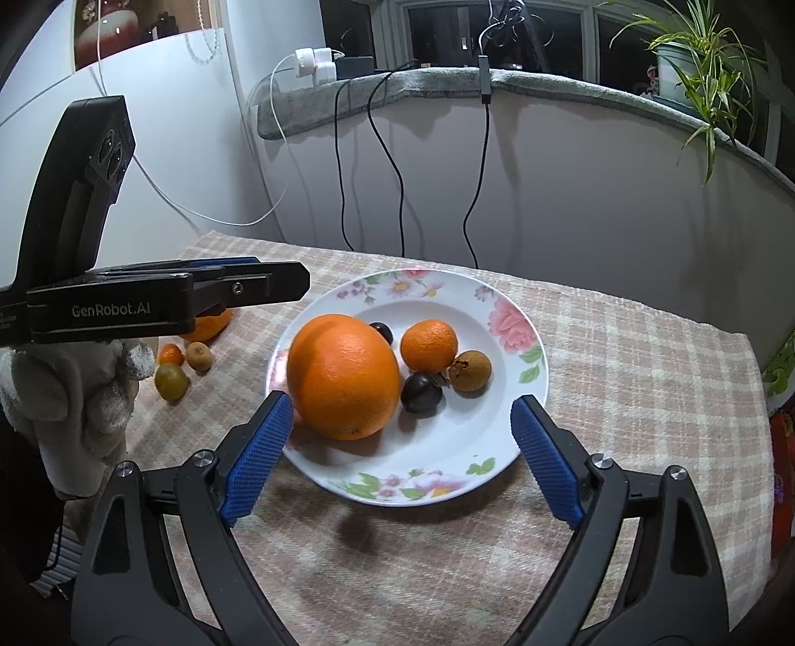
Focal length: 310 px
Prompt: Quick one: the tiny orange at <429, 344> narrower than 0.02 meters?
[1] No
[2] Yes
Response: [1] No

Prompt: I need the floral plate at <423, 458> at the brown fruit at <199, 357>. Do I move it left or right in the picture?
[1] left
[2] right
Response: [1] left

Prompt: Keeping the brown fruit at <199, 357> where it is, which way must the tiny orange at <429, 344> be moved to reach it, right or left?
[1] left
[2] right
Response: [1] left

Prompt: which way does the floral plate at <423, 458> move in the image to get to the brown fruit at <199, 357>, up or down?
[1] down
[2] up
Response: [2] up

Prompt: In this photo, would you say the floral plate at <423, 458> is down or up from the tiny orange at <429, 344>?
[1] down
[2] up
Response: [1] down

